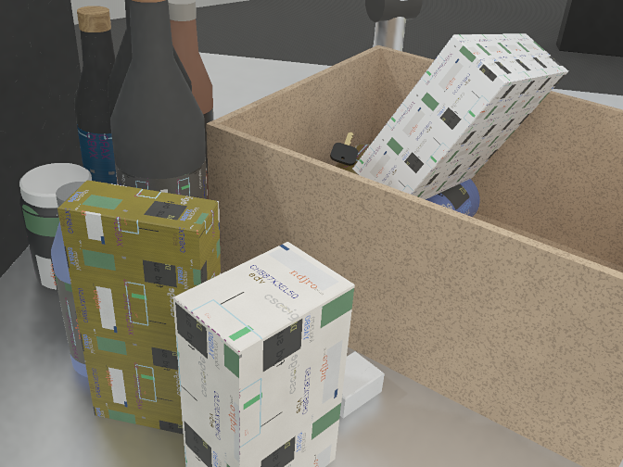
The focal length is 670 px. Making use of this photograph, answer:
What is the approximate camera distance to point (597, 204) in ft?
2.375

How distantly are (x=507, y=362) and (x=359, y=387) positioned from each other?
117mm

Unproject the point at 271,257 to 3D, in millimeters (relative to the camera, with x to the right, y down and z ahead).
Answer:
(-26, 15, 435)

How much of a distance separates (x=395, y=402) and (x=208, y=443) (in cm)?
18.4

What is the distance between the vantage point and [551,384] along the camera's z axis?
500 millimetres

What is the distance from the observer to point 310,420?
0.453m

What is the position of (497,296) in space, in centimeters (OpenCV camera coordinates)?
(13.6, 4.7, 49.4)

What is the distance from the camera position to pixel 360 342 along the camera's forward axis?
0.600m

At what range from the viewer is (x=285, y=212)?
58.4 cm

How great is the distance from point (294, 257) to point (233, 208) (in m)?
0.199

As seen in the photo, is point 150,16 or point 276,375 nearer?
point 276,375

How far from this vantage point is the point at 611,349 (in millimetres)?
458

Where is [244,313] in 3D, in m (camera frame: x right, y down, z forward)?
(-0.039, 0.046, 0.387)

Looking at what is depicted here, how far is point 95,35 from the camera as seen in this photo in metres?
0.649

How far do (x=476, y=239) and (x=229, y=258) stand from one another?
264 millimetres

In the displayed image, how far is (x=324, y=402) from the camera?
0.457 metres

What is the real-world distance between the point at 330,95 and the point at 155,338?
373mm

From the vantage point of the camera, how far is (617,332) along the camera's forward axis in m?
0.450

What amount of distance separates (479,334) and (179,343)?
23.5cm
